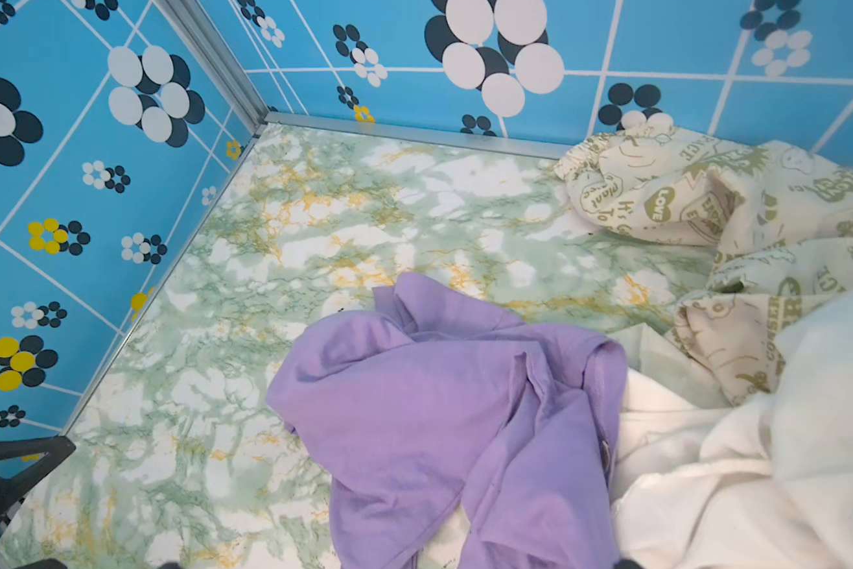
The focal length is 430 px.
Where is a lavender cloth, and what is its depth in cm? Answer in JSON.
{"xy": [444, 403], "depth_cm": 39.7}
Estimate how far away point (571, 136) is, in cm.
53.1
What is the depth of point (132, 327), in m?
0.680
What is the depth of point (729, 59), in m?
0.386
